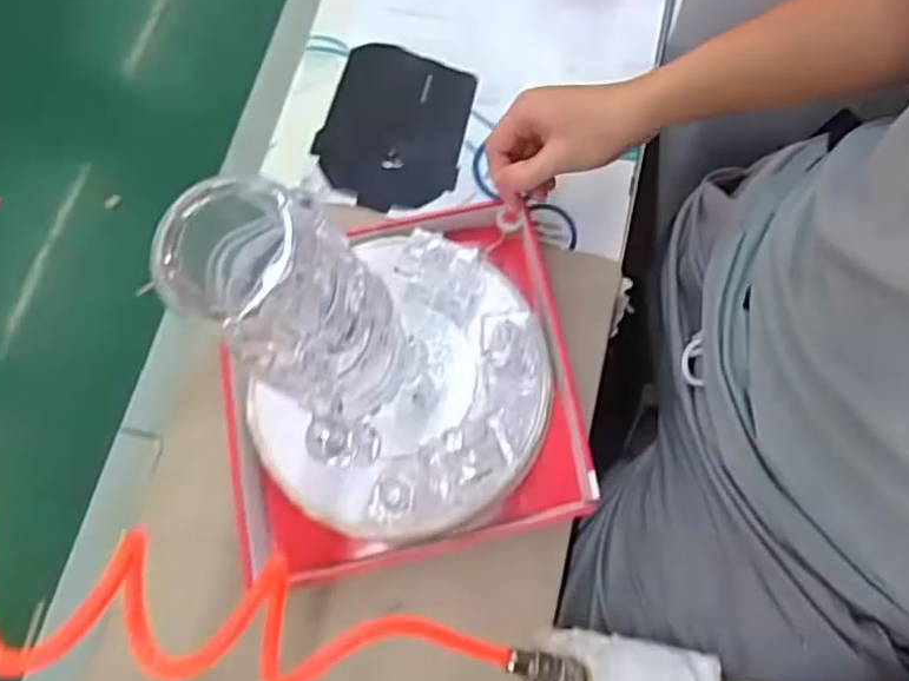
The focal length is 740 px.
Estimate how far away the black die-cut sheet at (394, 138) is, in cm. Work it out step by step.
Opposite edges: (426, 57), (368, 209)
Real size ≈ 14.0 cm
Apparent size = √((426 - 368)² + (209 - 57)²) = 163 px
Distance = focal length · real size / apparent size = 740 · 14.0 / 163 = 63.6 cm
